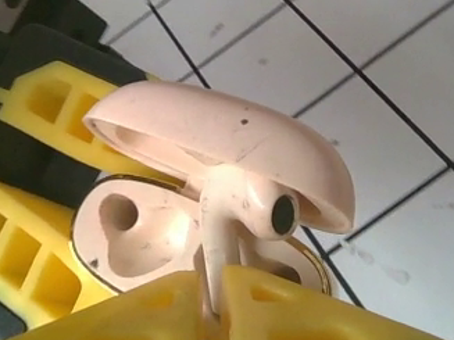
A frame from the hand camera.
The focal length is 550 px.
**In camera terms, does the TCP go up or down to point at the earbud at (238, 200)?**
up

